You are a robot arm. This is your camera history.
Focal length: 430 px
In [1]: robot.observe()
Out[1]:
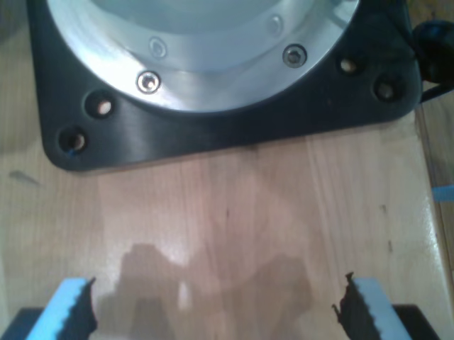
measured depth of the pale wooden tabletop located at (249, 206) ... 0.17 m
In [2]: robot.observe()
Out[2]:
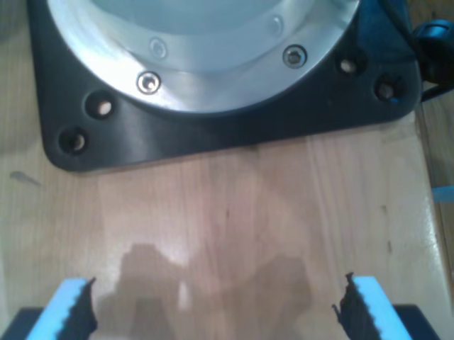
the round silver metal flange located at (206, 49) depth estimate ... 0.11 m
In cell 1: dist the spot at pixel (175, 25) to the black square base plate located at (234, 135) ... 0.07 m
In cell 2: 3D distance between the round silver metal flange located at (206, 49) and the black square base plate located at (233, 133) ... 0.05 m
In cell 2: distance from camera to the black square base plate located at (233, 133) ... 0.16 m
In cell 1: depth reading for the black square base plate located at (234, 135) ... 0.17 m
